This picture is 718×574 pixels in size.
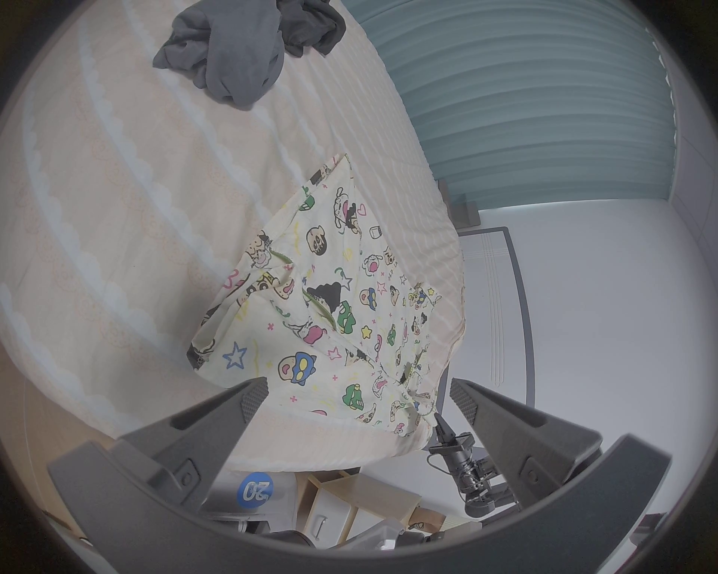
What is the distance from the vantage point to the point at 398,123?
25.53 inches

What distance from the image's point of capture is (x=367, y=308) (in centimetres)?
33.8

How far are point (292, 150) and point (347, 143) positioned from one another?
15.9 cm

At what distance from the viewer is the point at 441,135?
1120 millimetres

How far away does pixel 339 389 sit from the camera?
257 mm

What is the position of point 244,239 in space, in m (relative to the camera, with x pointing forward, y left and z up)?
(0.168, 0.110, 0.046)

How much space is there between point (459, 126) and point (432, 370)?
1.540m

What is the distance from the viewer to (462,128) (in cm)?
102.0

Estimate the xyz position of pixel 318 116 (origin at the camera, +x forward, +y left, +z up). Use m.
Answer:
(0.256, 0.067, 0.286)

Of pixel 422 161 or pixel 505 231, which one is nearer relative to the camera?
pixel 422 161

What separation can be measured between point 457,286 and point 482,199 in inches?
48.27

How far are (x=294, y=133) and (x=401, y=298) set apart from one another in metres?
0.384

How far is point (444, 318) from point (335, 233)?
56.4cm

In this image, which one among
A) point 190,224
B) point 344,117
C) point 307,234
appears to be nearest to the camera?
point 190,224

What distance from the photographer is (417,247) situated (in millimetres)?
609

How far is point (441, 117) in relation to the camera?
100.3 centimetres

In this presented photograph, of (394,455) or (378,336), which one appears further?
(394,455)

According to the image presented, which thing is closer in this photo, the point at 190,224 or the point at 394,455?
the point at 190,224

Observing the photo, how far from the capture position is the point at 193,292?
0.421 ft

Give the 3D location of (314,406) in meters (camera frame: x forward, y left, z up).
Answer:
(0.213, 0.054, -0.147)

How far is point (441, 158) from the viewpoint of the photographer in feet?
4.186

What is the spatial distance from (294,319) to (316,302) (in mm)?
70

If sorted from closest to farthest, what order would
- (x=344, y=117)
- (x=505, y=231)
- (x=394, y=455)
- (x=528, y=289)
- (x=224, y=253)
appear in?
(x=224, y=253), (x=344, y=117), (x=394, y=455), (x=528, y=289), (x=505, y=231)
